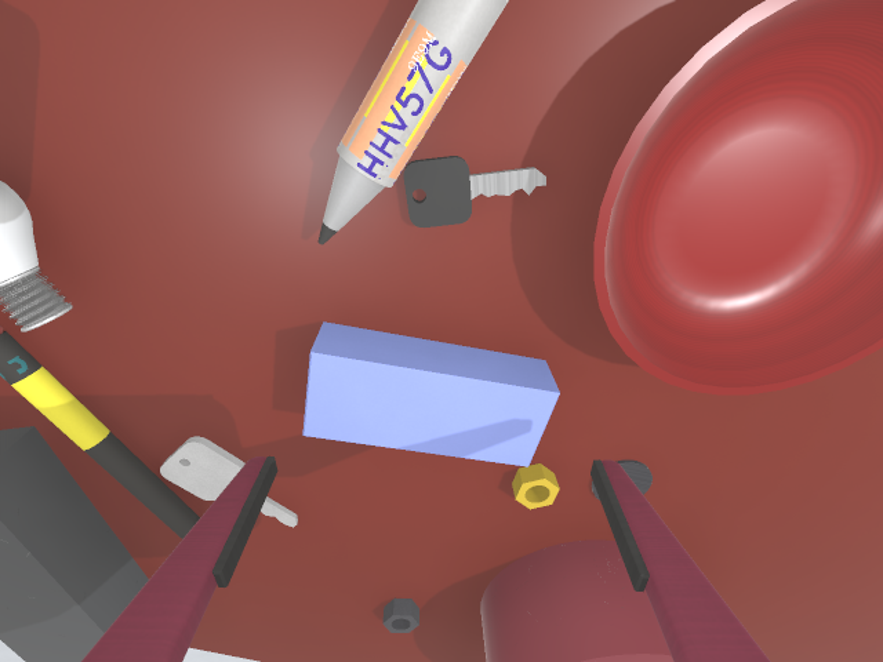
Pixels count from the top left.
Question for the scene: gripper goes 5 cm ahead in its facing direction — is the pen at pixel x=91, y=435 still beyond it? (yes/no) Answer: No
To aim at the bowl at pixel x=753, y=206, where should the TCP go, across and up or down in cm? Positive means right and down. Answer: [+9, -6]
What do the fingertips have to move, sideways, up/down and forward/back, to reach the point at x=76, y=266 in cm? Positive means right and down and forward. Answer: [-11, -4, +4]
Give me the fingertip distance to the block at pixel x=427, y=396. (Unit: cm) Answer: 2
Distance and direction, both horizontal and vertical, from the gripper's aim to the nut at pixel x=400, y=615 in cm? Use signs: + is right and down. Answer: [-2, +14]
The key at pixel x=458, y=188 — how far ahead of the fingertips along the approach axis in cm? Answer: 4
The nut at pixel x=537, y=493 is on the left or the right of the end effector? Answer: right
